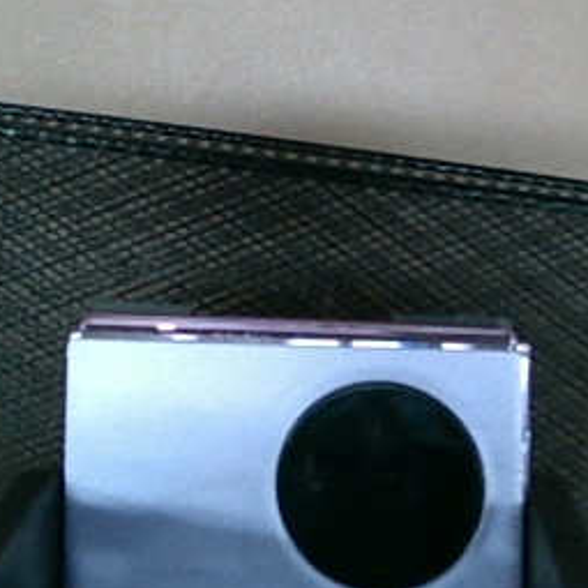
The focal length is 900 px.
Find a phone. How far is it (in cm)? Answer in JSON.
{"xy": [307, 515], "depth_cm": 14.0}
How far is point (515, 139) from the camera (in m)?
0.255
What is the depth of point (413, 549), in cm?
13.9
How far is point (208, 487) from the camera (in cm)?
14.2
